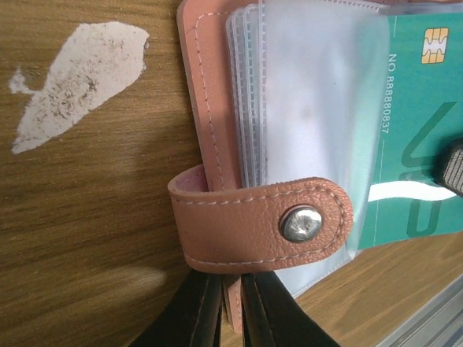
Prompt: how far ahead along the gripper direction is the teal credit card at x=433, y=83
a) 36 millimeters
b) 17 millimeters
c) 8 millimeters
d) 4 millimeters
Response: a) 36 millimeters

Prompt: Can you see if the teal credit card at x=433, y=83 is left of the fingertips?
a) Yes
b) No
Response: b) No

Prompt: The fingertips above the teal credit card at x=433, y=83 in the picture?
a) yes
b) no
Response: b) no

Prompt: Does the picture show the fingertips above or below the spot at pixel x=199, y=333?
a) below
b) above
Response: b) above

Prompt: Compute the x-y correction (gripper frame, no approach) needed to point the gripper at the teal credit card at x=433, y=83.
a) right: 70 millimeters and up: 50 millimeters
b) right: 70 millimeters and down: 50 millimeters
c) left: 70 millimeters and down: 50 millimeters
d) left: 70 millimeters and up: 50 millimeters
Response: a) right: 70 millimeters and up: 50 millimeters

